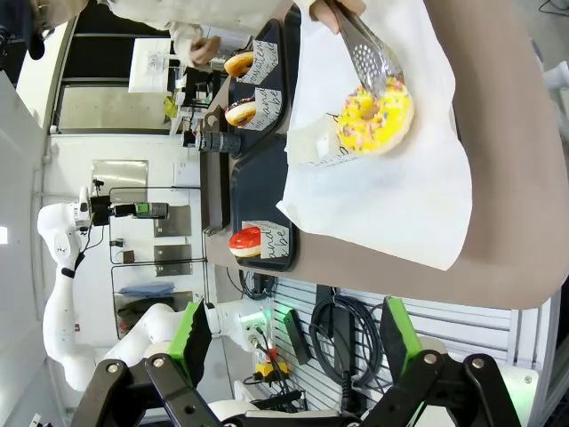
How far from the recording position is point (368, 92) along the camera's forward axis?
1.048 ft

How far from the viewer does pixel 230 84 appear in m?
0.881

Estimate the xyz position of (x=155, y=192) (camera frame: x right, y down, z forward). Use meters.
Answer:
(-1.602, -0.336, 3.747)

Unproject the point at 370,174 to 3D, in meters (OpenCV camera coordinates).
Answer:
(0.100, -0.053, 0.369)

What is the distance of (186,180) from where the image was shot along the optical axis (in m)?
3.913

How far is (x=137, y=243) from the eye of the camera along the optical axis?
366.2cm

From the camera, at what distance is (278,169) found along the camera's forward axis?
61.1cm

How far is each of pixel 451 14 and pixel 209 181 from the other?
911mm

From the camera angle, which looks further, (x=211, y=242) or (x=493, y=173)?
(x=211, y=242)

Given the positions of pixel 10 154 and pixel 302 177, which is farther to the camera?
pixel 10 154

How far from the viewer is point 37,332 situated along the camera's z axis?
272.8 centimetres

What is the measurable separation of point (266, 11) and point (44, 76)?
3.650m

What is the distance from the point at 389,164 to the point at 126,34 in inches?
173.16

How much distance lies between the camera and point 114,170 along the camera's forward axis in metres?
3.533

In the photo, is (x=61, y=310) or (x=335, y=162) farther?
(x=61, y=310)

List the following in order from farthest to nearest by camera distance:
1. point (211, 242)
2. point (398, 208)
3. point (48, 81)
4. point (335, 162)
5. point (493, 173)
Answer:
point (48, 81)
point (211, 242)
point (335, 162)
point (398, 208)
point (493, 173)

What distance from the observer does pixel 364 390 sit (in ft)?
1.962

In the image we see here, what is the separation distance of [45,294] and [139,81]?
2724mm

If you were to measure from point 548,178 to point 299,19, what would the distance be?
0.520m

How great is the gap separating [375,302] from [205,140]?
58.2 cm

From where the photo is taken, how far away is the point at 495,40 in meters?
0.221

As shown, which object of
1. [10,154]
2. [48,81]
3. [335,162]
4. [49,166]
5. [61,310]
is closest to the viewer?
[335,162]

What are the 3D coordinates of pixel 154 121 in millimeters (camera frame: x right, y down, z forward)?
(-1649, -1240, 3707)
